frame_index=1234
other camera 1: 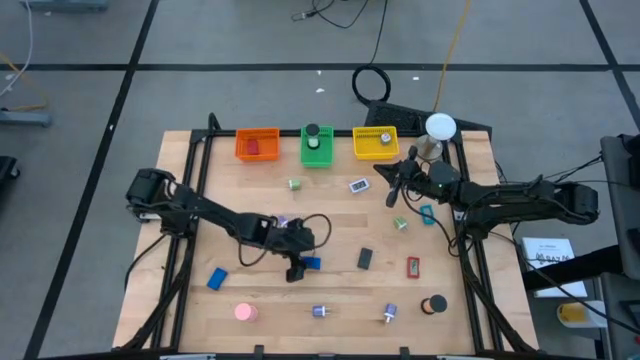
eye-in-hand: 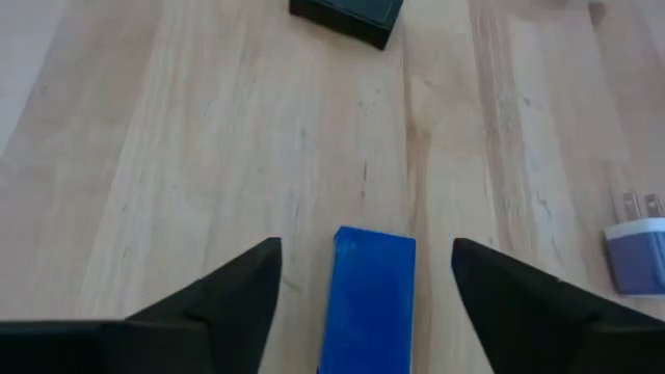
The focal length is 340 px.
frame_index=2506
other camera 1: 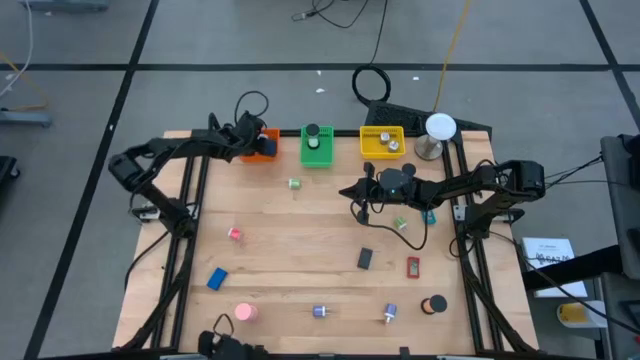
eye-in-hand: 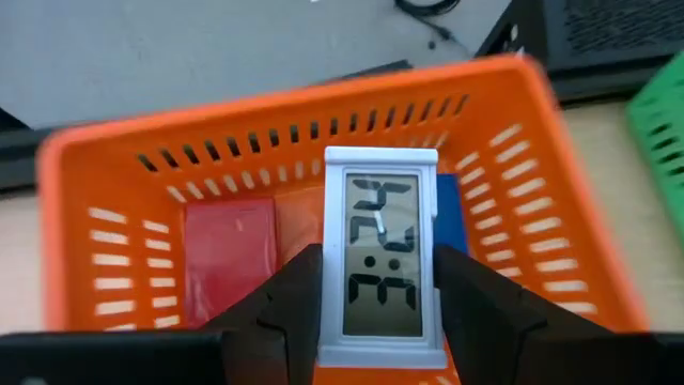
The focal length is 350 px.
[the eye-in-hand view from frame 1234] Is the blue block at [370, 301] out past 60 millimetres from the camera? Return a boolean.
True

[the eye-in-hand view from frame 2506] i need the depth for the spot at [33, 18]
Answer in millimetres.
1084 millimetres.

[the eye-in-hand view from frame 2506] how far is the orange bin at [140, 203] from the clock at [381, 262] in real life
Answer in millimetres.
88 millimetres.

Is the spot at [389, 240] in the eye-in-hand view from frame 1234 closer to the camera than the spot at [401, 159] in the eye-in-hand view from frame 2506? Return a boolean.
False

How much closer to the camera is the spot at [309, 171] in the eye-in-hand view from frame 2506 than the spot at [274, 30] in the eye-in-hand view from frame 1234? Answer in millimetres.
43 millimetres.

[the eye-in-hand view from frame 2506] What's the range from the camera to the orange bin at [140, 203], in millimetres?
122 millimetres.

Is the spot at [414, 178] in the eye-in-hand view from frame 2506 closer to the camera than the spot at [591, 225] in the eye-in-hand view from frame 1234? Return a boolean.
True

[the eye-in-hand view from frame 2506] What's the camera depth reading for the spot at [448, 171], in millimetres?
159 millimetres.

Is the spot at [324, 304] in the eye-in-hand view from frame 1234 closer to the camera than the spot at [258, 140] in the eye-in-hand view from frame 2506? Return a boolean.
False

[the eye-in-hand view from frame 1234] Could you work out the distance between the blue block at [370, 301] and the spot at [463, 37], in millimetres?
171 millimetres.

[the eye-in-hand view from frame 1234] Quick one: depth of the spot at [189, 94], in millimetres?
169 millimetres.

